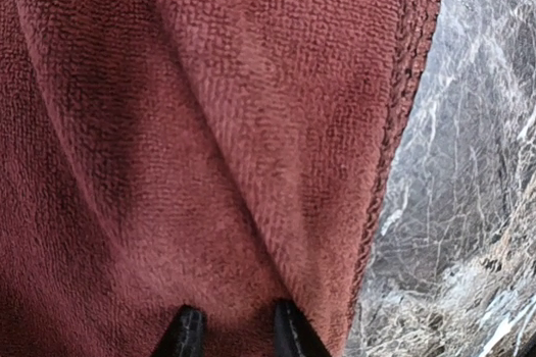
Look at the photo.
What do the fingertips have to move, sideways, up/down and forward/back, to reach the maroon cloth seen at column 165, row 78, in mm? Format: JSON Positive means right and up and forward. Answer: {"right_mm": -17, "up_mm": 67, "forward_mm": 13}
